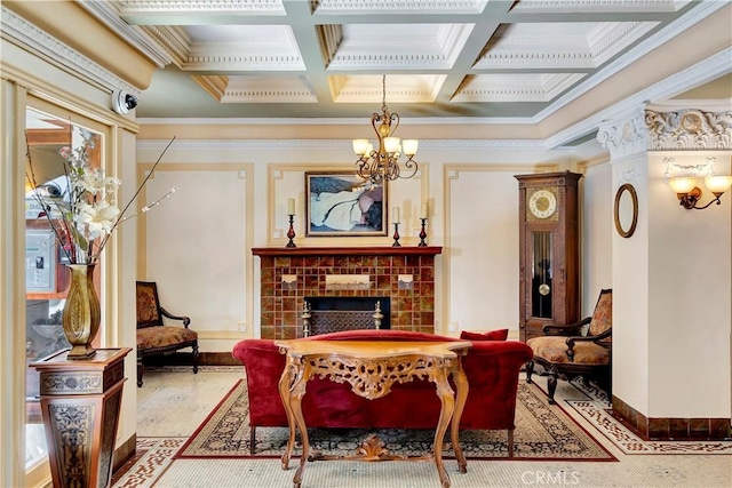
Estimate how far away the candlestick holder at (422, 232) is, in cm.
516.4
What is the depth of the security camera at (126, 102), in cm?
265.4
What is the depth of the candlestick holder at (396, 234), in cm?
512.9
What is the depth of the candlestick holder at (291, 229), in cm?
512.1
